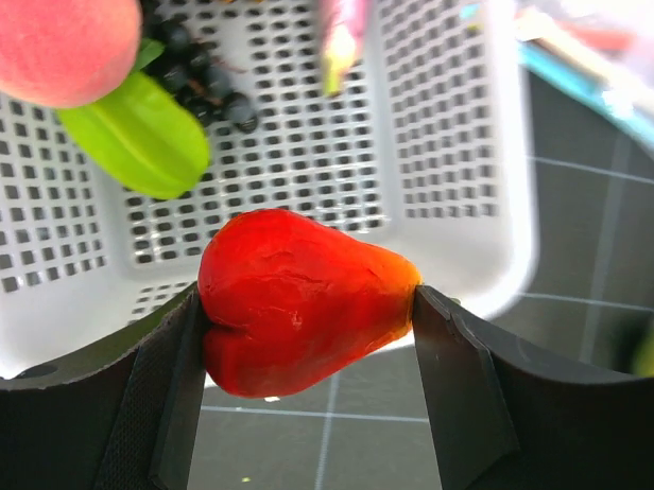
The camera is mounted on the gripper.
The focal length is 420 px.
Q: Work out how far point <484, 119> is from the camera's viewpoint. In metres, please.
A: The camera is 0.216 metres from point <484, 119>.
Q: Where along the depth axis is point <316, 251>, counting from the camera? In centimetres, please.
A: I'd estimate 11.9 centimetres.
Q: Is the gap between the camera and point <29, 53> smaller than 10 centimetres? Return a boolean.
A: False
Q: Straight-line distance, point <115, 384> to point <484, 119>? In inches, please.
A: Somewhere around 8.2 inches.
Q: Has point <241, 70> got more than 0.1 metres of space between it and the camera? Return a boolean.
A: True
